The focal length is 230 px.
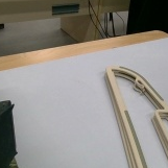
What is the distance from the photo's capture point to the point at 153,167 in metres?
0.285

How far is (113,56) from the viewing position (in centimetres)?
53.7

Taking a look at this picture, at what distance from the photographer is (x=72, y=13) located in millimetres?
1653

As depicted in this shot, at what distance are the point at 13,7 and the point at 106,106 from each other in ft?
4.115

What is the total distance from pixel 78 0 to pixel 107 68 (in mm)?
1295

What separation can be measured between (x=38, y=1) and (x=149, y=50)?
3.622 ft

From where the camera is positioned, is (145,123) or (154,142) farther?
(145,123)

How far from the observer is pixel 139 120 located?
359 mm

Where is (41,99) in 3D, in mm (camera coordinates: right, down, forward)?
(-72, 27, 383)

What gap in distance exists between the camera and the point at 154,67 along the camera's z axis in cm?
51.3

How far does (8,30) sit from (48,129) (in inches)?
78.32

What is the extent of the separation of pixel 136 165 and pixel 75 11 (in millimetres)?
1520

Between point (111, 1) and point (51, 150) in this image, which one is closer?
point (51, 150)

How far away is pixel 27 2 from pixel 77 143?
1336 mm

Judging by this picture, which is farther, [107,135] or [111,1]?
[111,1]

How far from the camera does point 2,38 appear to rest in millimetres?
1992

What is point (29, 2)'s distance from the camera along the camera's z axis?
1.465 m

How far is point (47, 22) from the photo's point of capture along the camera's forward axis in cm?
239.0

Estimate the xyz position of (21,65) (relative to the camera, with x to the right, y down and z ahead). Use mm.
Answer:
(-137, -41, 507)

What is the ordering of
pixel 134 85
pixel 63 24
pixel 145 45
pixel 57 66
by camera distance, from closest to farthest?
pixel 134 85 → pixel 57 66 → pixel 145 45 → pixel 63 24

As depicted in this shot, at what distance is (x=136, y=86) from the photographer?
0.437 m

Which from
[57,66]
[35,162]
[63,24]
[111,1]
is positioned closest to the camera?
[35,162]

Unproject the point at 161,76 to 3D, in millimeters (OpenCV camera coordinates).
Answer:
(165, -15, 480)
